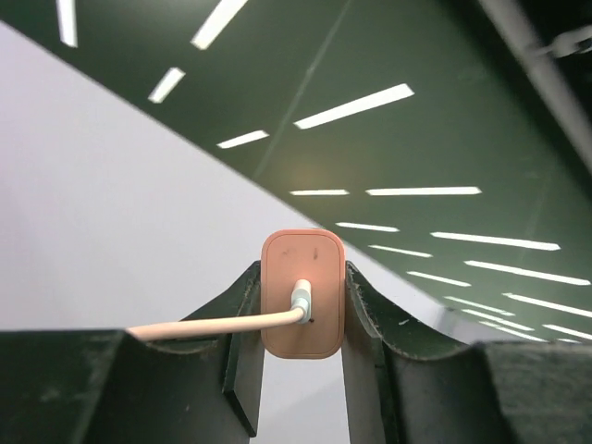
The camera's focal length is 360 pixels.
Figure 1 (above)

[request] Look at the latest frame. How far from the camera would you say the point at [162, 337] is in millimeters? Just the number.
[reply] 71
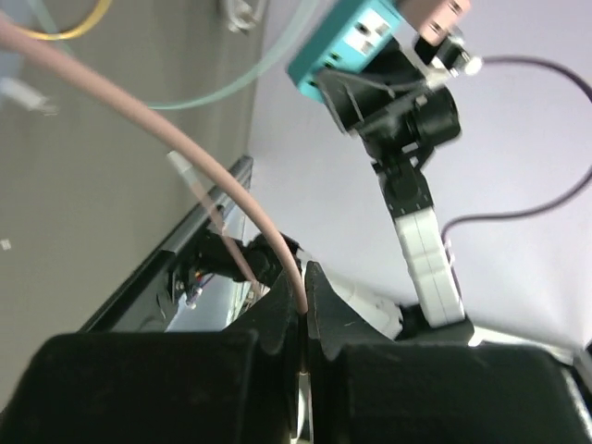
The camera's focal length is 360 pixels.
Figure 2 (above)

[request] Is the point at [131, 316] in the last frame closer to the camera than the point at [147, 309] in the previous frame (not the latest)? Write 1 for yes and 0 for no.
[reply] 1
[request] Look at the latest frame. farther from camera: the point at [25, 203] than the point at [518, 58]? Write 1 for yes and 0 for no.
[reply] 0
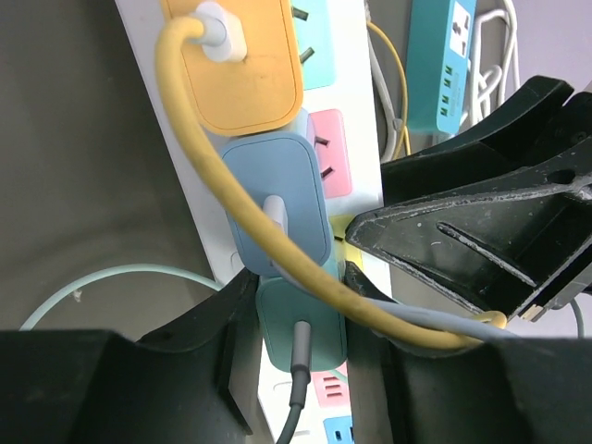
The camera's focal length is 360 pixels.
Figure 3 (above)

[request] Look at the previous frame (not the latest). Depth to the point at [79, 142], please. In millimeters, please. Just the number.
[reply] 245
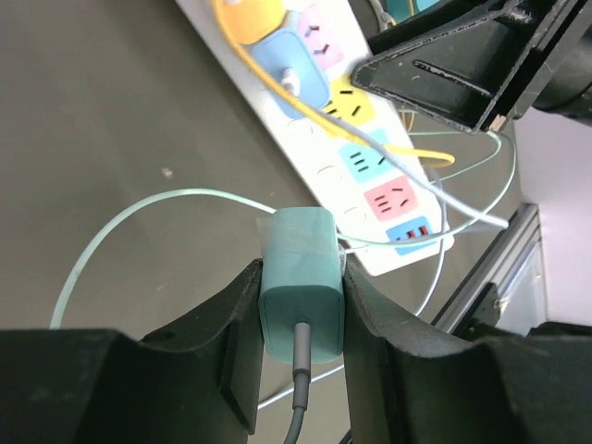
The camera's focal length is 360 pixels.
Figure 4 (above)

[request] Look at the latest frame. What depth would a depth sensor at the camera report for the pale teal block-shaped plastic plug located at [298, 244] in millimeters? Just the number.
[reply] 127
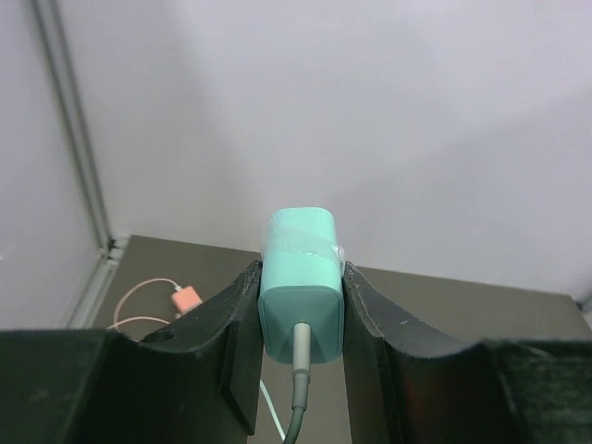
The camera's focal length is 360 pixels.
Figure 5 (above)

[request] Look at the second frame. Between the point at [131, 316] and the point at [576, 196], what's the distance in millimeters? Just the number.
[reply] 844
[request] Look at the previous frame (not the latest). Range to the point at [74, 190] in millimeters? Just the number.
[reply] 184
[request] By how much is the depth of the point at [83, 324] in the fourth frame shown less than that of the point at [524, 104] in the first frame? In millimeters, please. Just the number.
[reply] 1834
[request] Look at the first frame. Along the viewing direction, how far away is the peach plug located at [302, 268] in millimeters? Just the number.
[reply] 117
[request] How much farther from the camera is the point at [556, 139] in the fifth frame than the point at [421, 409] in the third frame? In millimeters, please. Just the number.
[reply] 553
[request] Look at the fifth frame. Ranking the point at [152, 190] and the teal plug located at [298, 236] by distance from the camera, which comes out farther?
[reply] point at [152, 190]
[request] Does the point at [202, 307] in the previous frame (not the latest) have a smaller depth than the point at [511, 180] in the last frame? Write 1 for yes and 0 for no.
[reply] 1
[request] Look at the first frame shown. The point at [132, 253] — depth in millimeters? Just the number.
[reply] 535
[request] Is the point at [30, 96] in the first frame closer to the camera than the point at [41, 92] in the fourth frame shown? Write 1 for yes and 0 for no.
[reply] 0
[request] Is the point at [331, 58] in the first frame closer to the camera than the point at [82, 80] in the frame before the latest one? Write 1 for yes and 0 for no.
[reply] 0
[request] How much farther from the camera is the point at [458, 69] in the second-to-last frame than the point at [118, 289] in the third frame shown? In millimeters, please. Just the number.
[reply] 56
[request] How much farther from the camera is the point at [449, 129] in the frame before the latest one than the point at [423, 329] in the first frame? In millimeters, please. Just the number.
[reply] 340
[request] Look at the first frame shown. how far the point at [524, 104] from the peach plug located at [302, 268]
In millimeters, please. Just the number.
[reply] 2393
